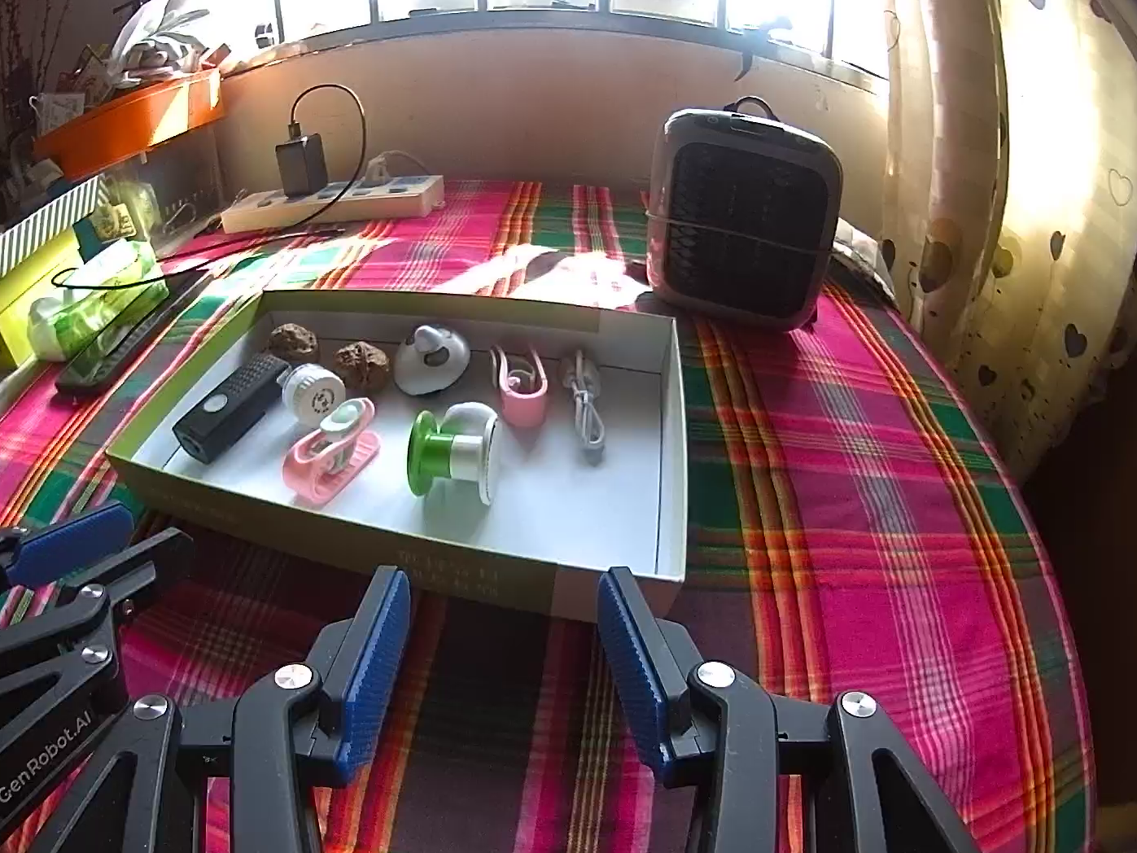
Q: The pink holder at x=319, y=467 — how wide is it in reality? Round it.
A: 3 centimetres.
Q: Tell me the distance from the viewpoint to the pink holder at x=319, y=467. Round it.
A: 19 centimetres.
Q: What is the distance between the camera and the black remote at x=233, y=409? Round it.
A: 21 centimetres.
